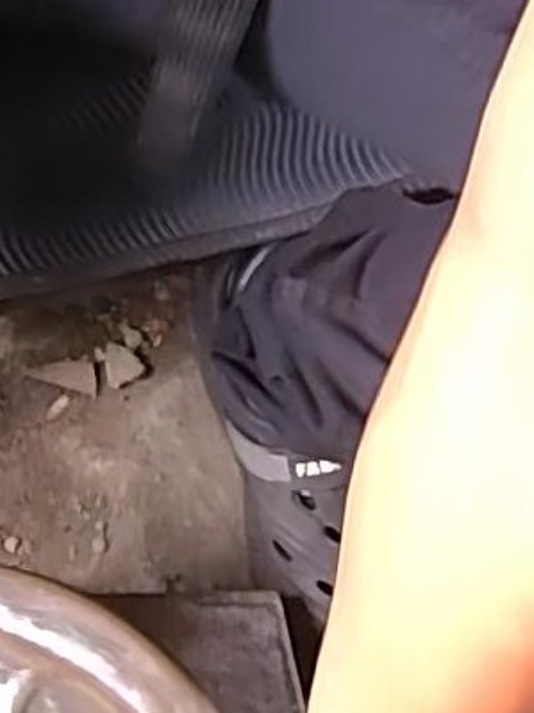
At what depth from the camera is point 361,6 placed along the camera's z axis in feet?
1.009

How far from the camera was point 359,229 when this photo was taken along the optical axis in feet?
1.485

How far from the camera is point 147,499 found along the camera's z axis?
581mm

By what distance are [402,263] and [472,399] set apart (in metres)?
0.205

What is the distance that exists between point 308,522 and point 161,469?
11.2 cm

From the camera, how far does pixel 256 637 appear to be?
497 mm

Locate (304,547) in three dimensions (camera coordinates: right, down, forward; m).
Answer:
(0.019, 0.101, 0.520)

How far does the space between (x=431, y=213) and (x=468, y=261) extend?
21.1cm

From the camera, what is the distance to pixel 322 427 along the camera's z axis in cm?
46.9

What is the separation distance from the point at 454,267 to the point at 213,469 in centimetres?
36.6

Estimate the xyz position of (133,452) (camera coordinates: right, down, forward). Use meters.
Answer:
(-0.080, 0.058, 0.589)

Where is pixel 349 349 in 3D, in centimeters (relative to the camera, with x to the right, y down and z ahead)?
(3.2, -0.1, 42.2)

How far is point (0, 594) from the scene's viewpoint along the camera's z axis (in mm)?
404

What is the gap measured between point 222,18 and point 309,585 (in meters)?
0.301

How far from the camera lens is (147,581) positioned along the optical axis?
0.563 m

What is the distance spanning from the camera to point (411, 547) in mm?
254

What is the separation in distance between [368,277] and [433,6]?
0.522ft

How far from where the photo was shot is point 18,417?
588 mm
